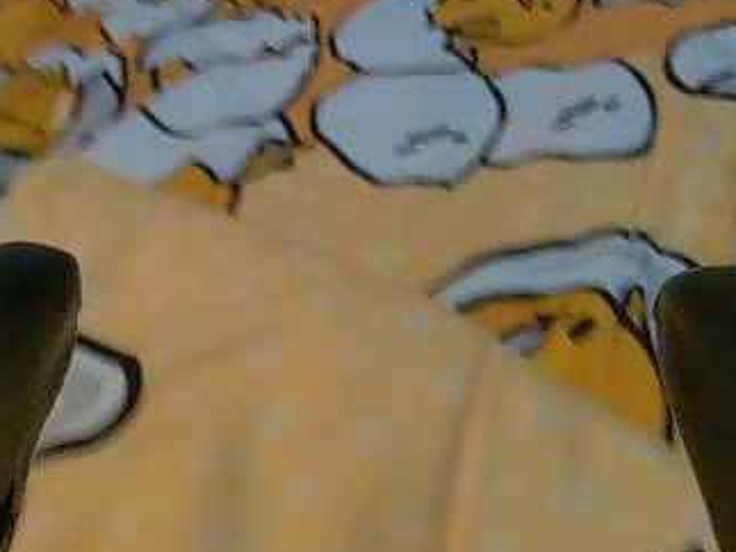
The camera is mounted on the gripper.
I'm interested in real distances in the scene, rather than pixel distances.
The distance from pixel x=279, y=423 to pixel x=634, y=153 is 280mm.
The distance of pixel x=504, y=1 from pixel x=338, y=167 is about 260mm.
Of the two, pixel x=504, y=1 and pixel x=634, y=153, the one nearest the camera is pixel x=634, y=153.
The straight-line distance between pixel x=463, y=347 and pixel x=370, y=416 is 40mm.
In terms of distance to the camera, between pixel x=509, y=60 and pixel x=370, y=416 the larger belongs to pixel x=509, y=60.
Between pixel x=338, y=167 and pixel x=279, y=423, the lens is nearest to pixel x=279, y=423.
